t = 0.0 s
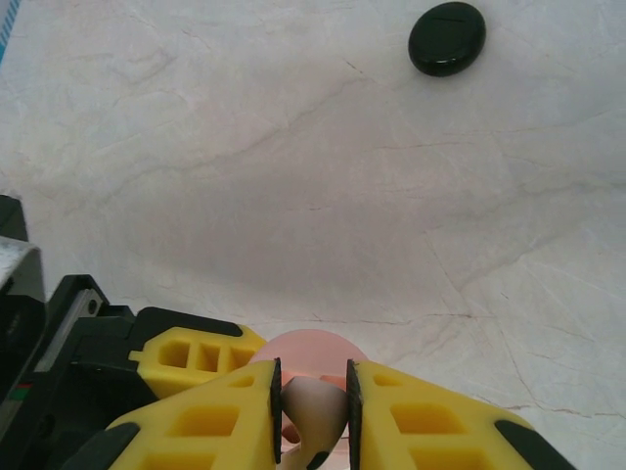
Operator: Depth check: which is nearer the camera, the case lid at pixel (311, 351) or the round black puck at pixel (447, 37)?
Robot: Of the two, the case lid at pixel (311, 351) and the round black puck at pixel (447, 37), the one nearest the camera is the case lid.
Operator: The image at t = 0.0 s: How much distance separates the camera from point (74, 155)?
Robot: Looking through the camera, point (74, 155) is about 0.416 m away.
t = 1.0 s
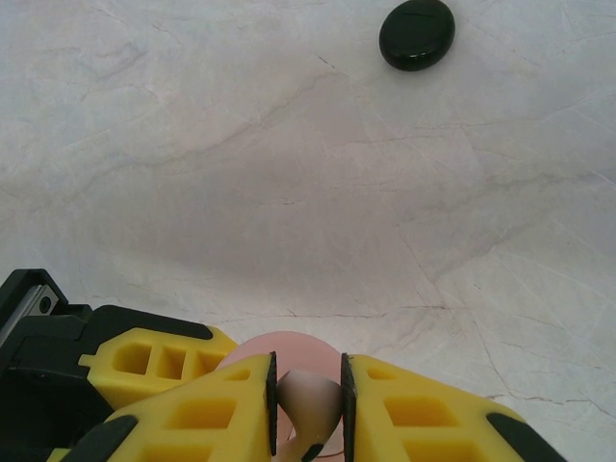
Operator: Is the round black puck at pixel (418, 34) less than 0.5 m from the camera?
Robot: Yes
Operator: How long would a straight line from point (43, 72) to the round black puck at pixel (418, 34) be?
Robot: The distance separating point (43, 72) and the round black puck at pixel (418, 34) is roughly 0.409 m.
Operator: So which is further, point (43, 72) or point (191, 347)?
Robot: For point (43, 72) versus point (191, 347), the deeper object is point (43, 72).
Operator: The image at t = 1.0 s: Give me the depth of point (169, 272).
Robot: Point (169, 272) appears at a camera distance of 0.305 m.
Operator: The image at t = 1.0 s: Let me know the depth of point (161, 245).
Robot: In camera coordinates, point (161, 245) has a depth of 0.313 m.
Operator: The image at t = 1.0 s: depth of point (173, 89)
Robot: The camera's distance to point (173, 89) comes out to 0.343 m.
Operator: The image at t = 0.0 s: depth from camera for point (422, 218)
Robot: In camera coordinates, point (422, 218) has a depth of 0.252 m.
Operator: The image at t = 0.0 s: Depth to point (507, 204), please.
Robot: The z-distance from the camera to point (507, 204) is 0.233 m.
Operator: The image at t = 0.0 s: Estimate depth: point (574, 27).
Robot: The camera sees point (574, 27) at a depth of 0.236 m.
